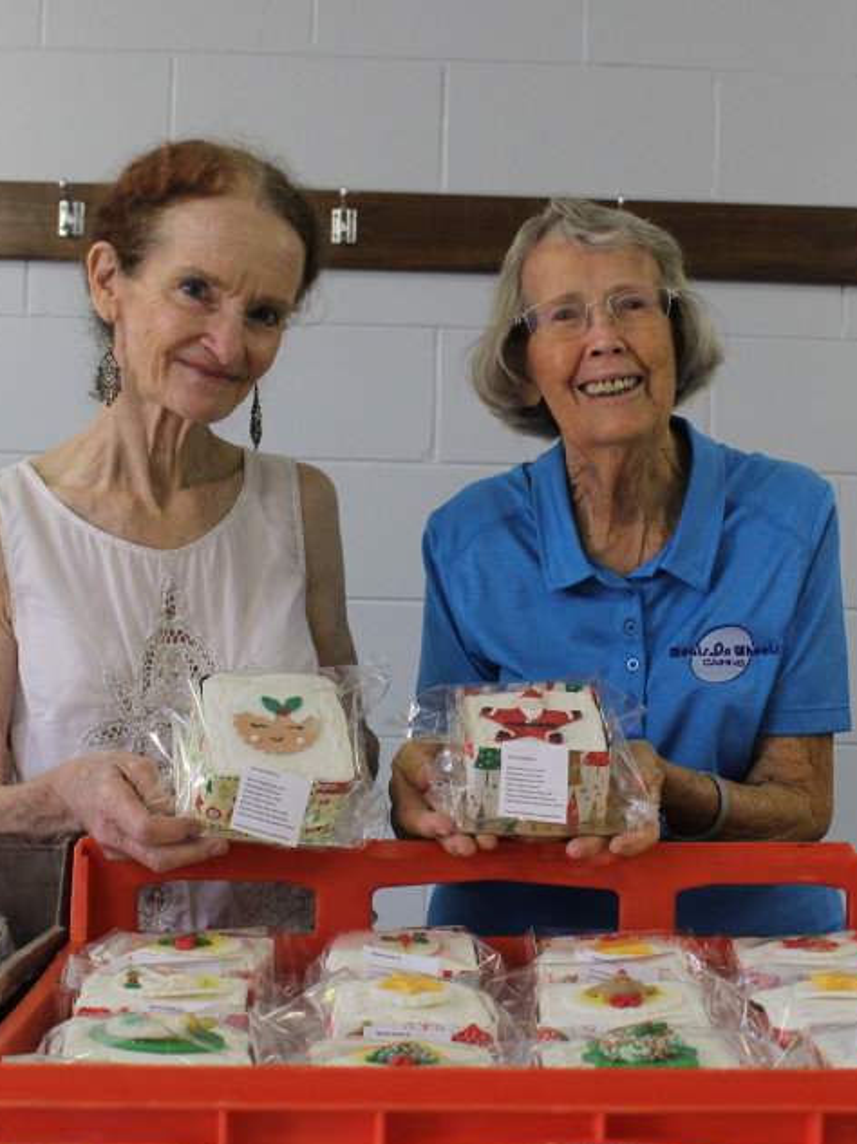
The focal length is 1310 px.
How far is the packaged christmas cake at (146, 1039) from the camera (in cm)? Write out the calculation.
Opposite edges: (43, 1040), (252, 1044)
True size ~ 13.8 cm
Size in pixels = sqrt((252 - 43)**2 + (1044 - 1040)**2) = 209 px
Depth = focal length * true size / size in pixels = 1310 * 13.8 / 209 = 86.5 cm
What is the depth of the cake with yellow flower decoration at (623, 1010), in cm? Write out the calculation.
Opposite edges: (536, 1012), (703, 998)
True size ~ 12.6 cm
Size in pixels = sqrt((703 - 536)**2 + (1012 - 998)**2) = 168 px
Depth = focal length * true size / size in pixels = 1310 * 12.6 / 168 = 98.2 cm
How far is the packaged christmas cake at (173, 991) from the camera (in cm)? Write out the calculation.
Opposite edges: (77, 990), (249, 991)
True size ~ 12.7 cm
Size in pixels = sqrt((249 - 77)**2 + (991 - 990)**2) = 172 px
Depth = focal length * true size / size in pixels = 1310 * 12.7 / 172 = 96.7 cm
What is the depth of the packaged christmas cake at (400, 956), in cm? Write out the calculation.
Opposite edges: (323, 953), (502, 965)
True size ~ 14.5 cm
Size in pixels = sqrt((502 - 323)**2 + (965 - 953)**2) = 179 px
Depth = focal length * true size / size in pixels = 1310 * 14.5 / 179 = 106.1 cm
